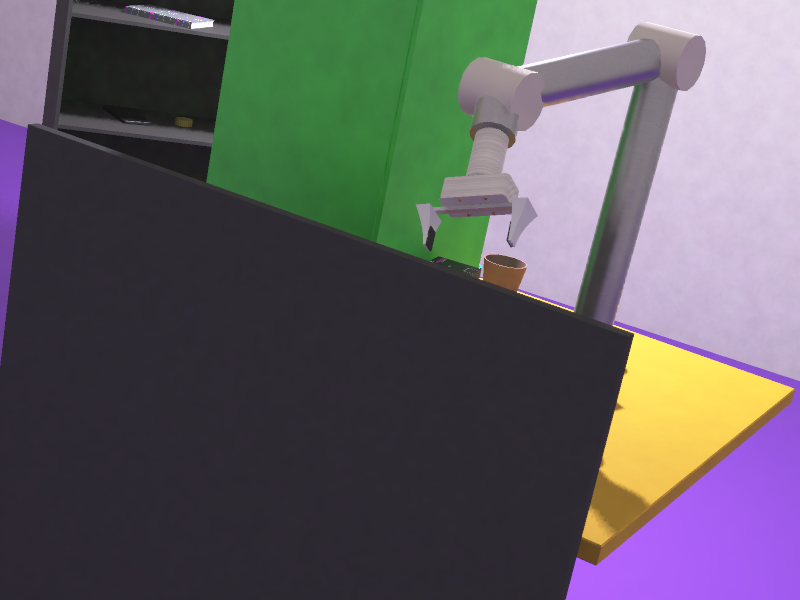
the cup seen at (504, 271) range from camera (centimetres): 267
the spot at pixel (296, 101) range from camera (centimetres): 209
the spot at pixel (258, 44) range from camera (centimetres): 212
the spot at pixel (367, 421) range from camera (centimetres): 177
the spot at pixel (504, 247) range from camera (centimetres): 552
